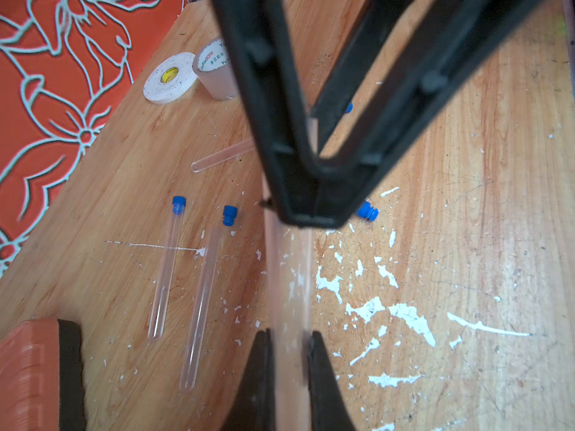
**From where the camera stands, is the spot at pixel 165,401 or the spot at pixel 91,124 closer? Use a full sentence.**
Of the spot at pixel 165,401 and the spot at pixel 91,124, the shallower in depth is the spot at pixel 165,401.

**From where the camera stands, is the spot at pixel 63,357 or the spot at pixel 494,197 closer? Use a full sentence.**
Of the spot at pixel 63,357 and the spot at pixel 494,197, the shallower in depth is the spot at pixel 494,197.

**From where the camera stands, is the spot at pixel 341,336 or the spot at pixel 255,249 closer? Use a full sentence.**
Of the spot at pixel 341,336 and the spot at pixel 255,249, the shallower in depth is the spot at pixel 341,336.

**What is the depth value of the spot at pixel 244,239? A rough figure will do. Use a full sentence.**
From the viewpoint of this photo, the spot at pixel 244,239 is 278 millimetres away.

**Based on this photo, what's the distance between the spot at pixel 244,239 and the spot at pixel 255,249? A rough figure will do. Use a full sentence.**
From the spot at pixel 244,239 to the spot at pixel 255,249 it is 20 millimetres.

